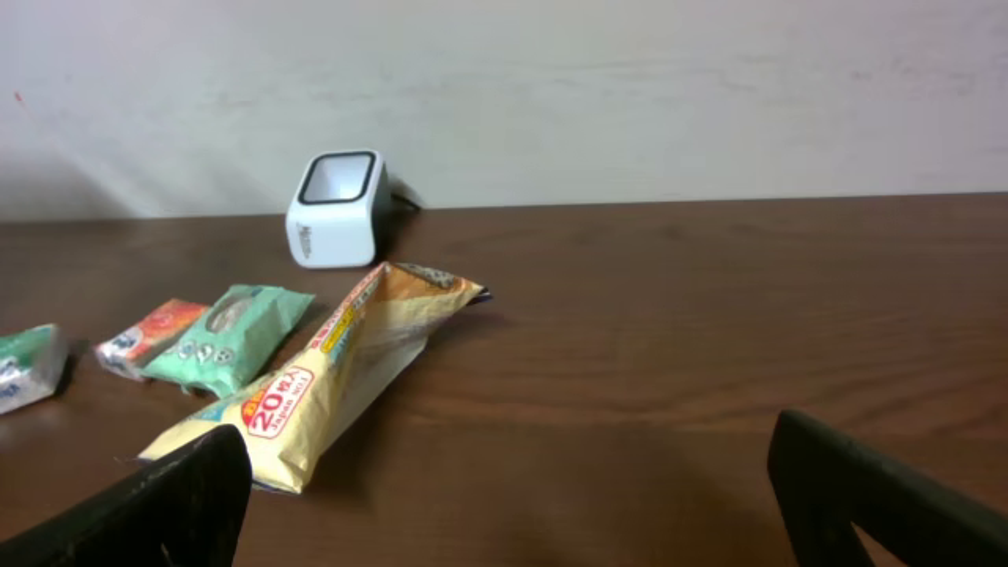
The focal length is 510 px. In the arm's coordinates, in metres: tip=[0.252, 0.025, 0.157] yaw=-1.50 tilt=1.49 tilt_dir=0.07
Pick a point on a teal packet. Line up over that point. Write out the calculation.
Teal packet: pixel (214, 359)
Where the gripper would land: below the picture
Offset right in the picture ≈ -0.211 m
Offset up in the picture ≈ 0.217 m
Picture right, in the arm's axes = (cos(yaw), sin(yaw)) = (cos(-1.50), sin(-1.50)) = (0.071, -0.997)
Picture up, in the arm's axes = (-sin(yaw), cos(yaw)) = (0.997, 0.071)
Move = offset right × picture right + offset up × picture up = -0.211 × (0.071, -0.997) + 0.217 × (0.997, 0.071) = (0.201, 0.226) m
Goal = tip + move = (0.252, 0.025) + (0.201, 0.226) = (0.453, 0.251) m
Distance to move = √(0.201² + 0.226²) = 0.302 m
Lined up before the move (within 0.02 m)? 0.302 ≥ 0.02, so no
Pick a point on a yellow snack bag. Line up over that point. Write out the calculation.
Yellow snack bag: pixel (300, 407)
Where the gripper would land: below the picture
Offset right in the picture ≈ -0.106 m
Offset up in the picture ≈ 0.121 m
Picture right, in the arm's axes = (cos(yaw), sin(yaw)) = (cos(-1.50), sin(-1.50)) = (0.071, -0.997)
Picture up, in the arm's axes = (-sin(yaw), cos(yaw)) = (0.997, 0.071)
Move = offset right × picture right + offset up × picture up = -0.106 × (0.071, -0.997) + 0.121 × (0.997, 0.071) = (0.113, 0.114) m
Goal = tip + move = (0.252, 0.025) + (0.113, 0.114) = (0.365, 0.139) m
Distance to move = √(0.113² + 0.114²) = 0.161 m
Lined up before the move (within 0.02 m)? 0.161 ≥ 0.02, so no
